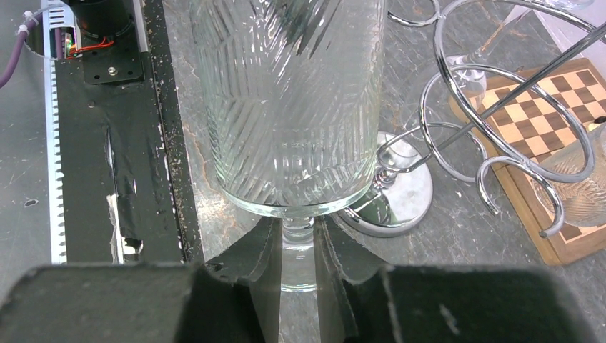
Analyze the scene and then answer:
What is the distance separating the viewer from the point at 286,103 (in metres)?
0.087

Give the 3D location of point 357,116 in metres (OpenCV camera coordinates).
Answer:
(0.017, -0.017, 0.092)

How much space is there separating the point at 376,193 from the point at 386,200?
1.6 cm

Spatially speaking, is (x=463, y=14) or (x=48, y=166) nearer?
(x=48, y=166)

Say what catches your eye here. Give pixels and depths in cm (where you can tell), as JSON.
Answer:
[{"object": "stem", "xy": [298, 231], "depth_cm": 11.2}, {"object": "wine glass rack", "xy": [397, 201]}, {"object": "bowl", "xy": [293, 107], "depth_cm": 8.8}]

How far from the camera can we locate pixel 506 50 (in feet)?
1.843

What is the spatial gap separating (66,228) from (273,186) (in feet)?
1.127

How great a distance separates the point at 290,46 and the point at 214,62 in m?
0.024

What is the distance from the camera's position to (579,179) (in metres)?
0.194

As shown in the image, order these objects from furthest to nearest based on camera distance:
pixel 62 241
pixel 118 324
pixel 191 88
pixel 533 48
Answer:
pixel 533 48
pixel 191 88
pixel 62 241
pixel 118 324

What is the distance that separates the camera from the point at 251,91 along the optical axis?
8.8 centimetres

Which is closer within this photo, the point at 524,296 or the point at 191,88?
the point at 524,296

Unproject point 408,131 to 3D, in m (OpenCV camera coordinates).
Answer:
(0.153, -0.059, 0.442)

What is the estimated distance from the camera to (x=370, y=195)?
39.5 centimetres

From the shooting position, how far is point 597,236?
41.6 centimetres

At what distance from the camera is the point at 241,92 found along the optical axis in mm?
89

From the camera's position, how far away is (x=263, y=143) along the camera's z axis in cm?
9.4

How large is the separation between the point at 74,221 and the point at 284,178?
345 millimetres
